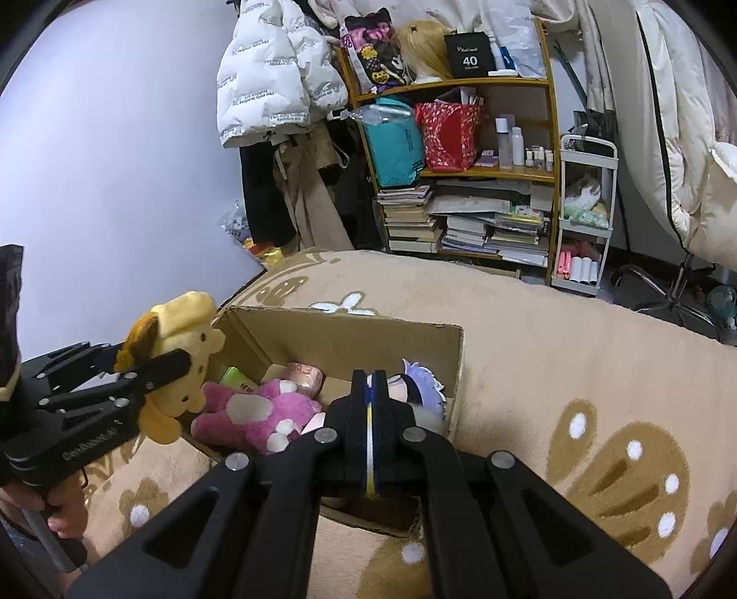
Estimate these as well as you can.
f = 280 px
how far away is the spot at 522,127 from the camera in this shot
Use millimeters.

The depth is 795 millimeters.

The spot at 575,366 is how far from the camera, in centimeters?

25.3 centimeters.

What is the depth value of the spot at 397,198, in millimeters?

Roughly 1017 millimeters.

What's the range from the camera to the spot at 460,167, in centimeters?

That's 85.1 centimeters.

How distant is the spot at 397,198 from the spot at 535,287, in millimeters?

Straight line: 754 millimeters.

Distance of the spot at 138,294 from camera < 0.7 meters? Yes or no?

No.

